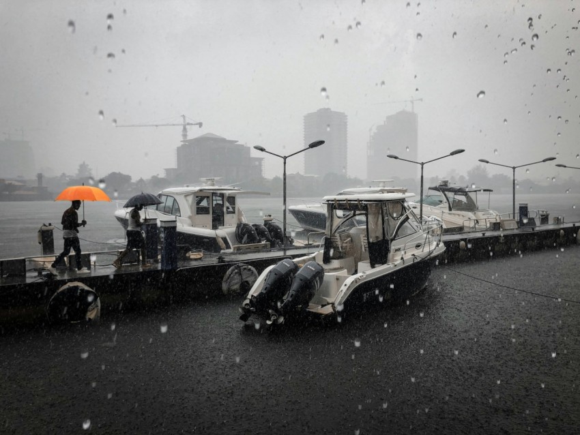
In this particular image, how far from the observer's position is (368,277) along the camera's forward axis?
32.1ft

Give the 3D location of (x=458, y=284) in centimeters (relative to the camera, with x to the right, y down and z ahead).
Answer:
(571, 228, 1457)

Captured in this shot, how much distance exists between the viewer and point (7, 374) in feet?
23.5

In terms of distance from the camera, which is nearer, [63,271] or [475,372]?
[475,372]

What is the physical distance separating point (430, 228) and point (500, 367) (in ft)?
20.0

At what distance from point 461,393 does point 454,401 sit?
1.16ft

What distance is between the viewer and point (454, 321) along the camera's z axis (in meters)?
10.4

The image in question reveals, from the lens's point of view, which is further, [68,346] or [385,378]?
[68,346]

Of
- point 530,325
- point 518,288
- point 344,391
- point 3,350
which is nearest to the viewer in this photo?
point 344,391

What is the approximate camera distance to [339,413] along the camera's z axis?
5.98m

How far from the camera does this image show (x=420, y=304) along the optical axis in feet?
38.7

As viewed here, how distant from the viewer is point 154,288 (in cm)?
1135

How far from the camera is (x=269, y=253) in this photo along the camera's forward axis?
14859mm

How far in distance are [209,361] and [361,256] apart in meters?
5.47

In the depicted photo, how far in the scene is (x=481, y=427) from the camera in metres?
5.66

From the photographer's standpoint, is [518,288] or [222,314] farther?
[518,288]

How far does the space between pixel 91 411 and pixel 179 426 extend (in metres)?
1.36

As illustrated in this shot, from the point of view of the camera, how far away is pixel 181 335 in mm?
9258

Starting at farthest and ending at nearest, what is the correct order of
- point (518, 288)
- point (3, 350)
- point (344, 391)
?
point (518, 288)
point (3, 350)
point (344, 391)

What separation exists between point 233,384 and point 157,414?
1.34 m

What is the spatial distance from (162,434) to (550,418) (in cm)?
519

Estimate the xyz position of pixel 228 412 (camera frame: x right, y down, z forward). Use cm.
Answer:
(-85, 274, 601)

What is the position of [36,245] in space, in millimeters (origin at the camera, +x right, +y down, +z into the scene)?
(-24301, 2649, 41156)
